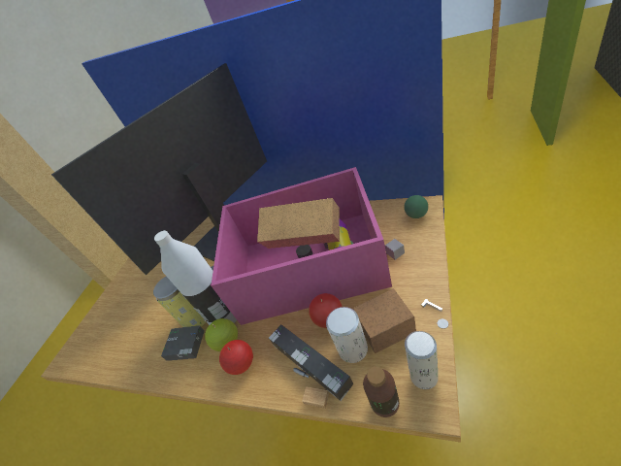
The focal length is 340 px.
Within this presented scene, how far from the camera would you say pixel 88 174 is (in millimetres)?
789

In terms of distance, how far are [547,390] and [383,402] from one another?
116.0 cm

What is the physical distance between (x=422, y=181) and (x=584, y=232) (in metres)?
1.267

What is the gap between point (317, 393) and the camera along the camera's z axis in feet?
2.291

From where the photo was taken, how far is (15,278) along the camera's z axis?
2.199m

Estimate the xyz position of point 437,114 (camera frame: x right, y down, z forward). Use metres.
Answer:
(0.366, -0.343, 0.993)

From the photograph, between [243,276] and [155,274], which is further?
[155,274]

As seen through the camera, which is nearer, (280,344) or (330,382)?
(330,382)

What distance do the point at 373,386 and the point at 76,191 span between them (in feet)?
2.475

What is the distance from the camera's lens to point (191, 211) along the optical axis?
1032 millimetres

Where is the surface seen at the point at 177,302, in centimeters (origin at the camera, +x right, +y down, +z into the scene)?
(-32.5, 16.9, 83.8)

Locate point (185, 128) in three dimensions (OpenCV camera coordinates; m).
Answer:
(-0.347, -0.290, 0.956)

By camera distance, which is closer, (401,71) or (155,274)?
(401,71)

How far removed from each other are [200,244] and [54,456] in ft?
4.992

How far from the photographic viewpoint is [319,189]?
987 mm

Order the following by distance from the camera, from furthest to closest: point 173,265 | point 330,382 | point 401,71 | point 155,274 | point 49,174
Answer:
point 49,174 → point 155,274 → point 401,71 → point 173,265 → point 330,382

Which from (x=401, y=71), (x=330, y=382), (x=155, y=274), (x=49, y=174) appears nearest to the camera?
(x=330, y=382)

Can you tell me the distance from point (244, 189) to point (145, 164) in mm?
508

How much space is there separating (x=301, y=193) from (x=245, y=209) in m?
0.169

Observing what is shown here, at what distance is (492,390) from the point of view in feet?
4.631

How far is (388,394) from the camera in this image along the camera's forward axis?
1.940ft

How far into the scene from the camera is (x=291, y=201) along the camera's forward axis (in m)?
1.004

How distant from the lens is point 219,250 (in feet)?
2.823
